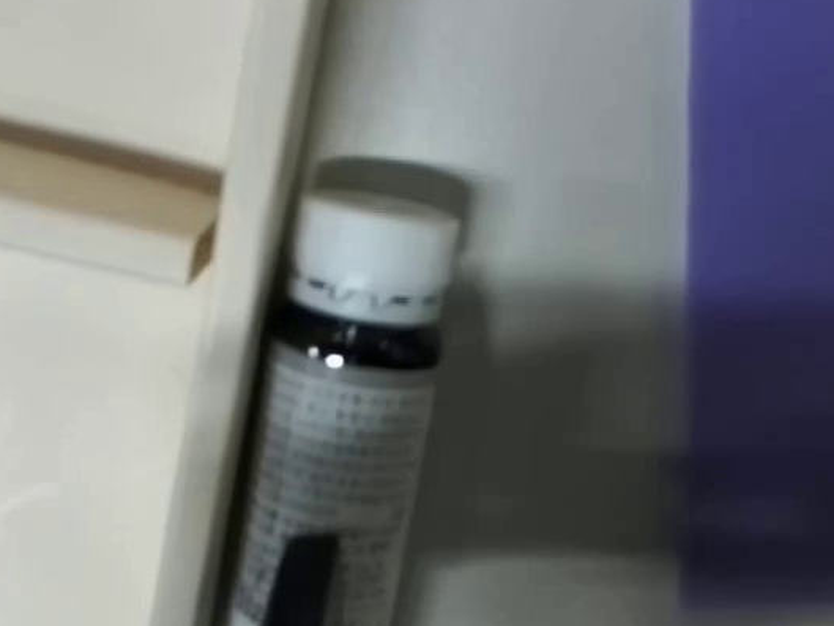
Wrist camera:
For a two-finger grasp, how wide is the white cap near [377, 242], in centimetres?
2.1 centimetres
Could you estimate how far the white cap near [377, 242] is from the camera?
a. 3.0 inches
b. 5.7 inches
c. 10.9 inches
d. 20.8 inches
b
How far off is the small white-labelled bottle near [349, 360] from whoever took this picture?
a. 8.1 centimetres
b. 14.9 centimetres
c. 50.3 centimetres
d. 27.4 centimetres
b
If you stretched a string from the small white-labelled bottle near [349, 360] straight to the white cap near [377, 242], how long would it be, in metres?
0.016 metres
